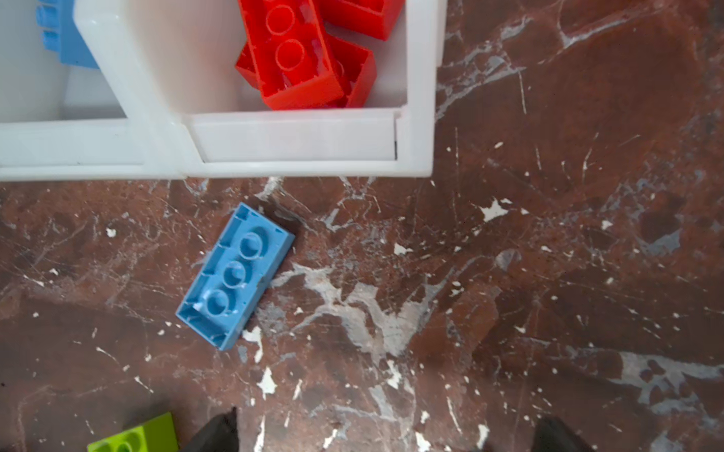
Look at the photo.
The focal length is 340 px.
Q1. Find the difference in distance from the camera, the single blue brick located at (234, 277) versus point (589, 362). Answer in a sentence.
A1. Depth difference is 3.5 cm.

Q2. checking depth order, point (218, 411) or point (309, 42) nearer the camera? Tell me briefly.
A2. Point (309, 42), I think.

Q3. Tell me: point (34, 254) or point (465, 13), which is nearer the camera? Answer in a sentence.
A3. Point (465, 13) sits closer.

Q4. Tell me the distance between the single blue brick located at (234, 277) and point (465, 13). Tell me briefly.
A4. Approximately 18.2 cm.

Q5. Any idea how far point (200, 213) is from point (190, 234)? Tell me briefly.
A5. Roughly 1.2 cm in a straight line.

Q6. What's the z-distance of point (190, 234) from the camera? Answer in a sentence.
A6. It's about 20.2 cm away.

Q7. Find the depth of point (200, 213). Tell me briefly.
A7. 20.3 cm, roughly.

